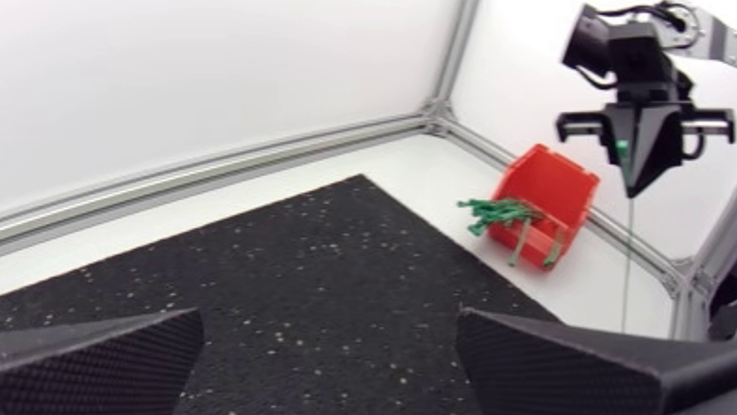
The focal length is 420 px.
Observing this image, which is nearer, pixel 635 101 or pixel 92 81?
pixel 635 101

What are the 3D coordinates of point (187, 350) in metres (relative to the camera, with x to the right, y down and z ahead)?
(-0.040, 0.032, 0.085)

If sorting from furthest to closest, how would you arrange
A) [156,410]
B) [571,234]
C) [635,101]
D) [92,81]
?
[571,234] → [92,81] → [635,101] → [156,410]

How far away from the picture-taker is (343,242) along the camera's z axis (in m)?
0.56

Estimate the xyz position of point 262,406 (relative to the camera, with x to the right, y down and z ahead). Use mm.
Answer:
(-90, 176, 336)

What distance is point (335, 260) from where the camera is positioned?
524mm

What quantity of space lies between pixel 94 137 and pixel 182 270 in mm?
215

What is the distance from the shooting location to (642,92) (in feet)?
0.91

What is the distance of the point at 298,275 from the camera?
0.49 metres

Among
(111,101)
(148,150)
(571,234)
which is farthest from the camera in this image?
(571,234)

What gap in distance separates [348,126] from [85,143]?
494 mm

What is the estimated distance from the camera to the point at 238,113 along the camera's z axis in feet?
2.03

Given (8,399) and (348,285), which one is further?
(348,285)

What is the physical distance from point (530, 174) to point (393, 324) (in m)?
0.46

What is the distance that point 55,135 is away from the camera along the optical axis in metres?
0.41

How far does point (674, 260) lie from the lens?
28.01 inches

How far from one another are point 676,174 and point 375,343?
0.69 meters

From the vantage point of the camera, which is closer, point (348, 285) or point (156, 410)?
point (156, 410)

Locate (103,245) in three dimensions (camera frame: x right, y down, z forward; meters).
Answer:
(-0.322, 0.048, 0.445)

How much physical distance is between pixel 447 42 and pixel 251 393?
84.6 centimetres

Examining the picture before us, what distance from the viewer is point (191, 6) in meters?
0.46

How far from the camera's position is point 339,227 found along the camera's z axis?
1.916 ft

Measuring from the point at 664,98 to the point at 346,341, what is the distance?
37.5cm
